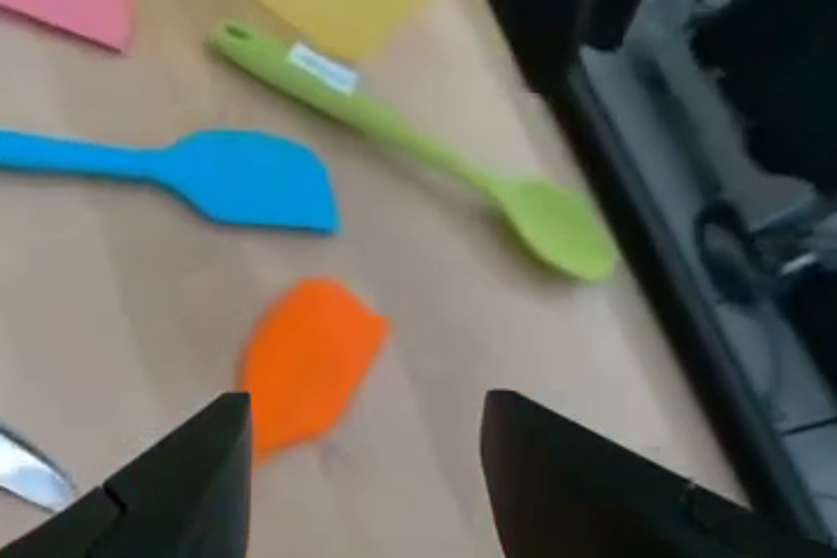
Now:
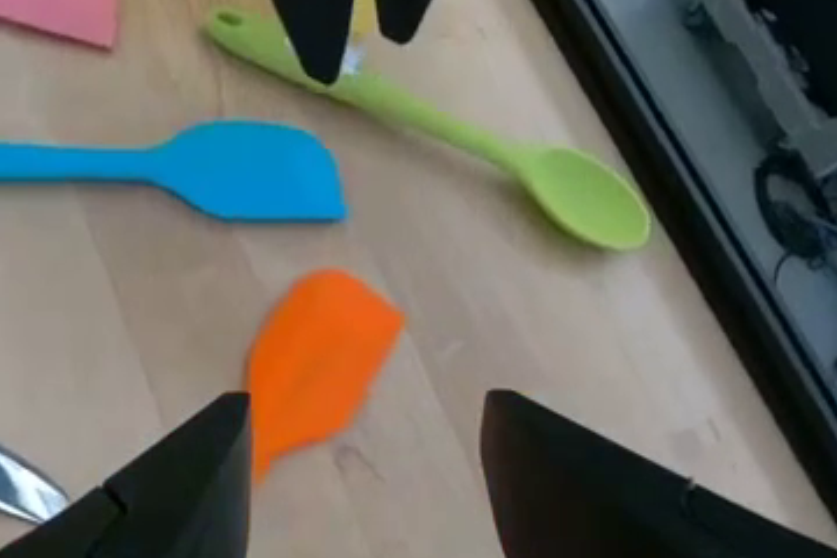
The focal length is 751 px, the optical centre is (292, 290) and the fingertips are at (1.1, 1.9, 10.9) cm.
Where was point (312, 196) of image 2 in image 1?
[308, 207]
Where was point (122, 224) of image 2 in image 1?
[127, 219]
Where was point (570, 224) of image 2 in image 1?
[544, 252]
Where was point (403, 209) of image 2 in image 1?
[391, 225]
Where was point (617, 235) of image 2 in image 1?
[585, 265]
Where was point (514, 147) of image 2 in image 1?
[495, 176]
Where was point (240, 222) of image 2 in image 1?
[239, 226]
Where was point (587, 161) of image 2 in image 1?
[559, 194]
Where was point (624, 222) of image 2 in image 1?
[592, 253]
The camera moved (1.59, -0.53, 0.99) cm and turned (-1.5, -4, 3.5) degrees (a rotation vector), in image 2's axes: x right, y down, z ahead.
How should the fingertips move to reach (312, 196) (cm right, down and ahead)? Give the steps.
In image 1: (308, 207)
Lens distortion: small
Corrected for the turn = (308, 207) rotated by (1.5, 4, -3.5) degrees = (355, 184)
Shift in x = 355 - 312 = 43 px
Pixels from centre = 355 - 292 = 63 px
Depth = (focal length · move right - pixels from centre · move ahead) / shift = (751 · 1.59 - 63 · 0.99) / 43 = (1194.09 - 62.37) / 43 = 1131.72 / 43 = 26.3 cm
Right of the camera = (x - centre x) · depth / focal length = (312 - 292) · 26.3 / 751 = 0.7 cm
Down from the camera = (y - centre y) · depth / focal length = (196 - 290) · 26.3 / 751 = -3.3 cm
From the fingertips = (right, down, depth) - fingertips = (0.7, -3.3, 26.3) - (1.1, 1.9, 10.9) = (-0.4, -5.2, 15.4) cm
Would the fingertips close on that exact spot? no
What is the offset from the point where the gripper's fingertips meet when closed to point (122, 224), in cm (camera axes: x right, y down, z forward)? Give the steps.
In image 1: (127, 219)
Lens distortion: small
Corrected for the turn = (127, 219) rotated by (1.5, 4, -3.5) degrees = (176, 209)
Shift in x = 176 - 122 = 54 px
Pixels from centre = 176 - 292 = -116 px
Depth = (focal length · move right - pixels from centre · move ahead) / shift = (751 · 1.59 - (-116) · 0.99) / 54 = (1194.09 - (-114.84)) / 54 = 1308.93 / 54 = 24.2 cm
Right of the camera = (x - centre x) · depth / focal length = (122 - 292) · 24.2 / 751 = -5.5 cm
Down from the camera = (y - centre y) · depth / focal length = (224 - 290) · 24.2 / 751 = -2.1 cm
From the fingertips = (right, down, depth) - fingertips = (-5.5, -2.1, 24.2) - (1.1, 1.9, 10.9) = (-6.6, -4.0, 13.3) cm
Would the fingertips close on that exact spot? no
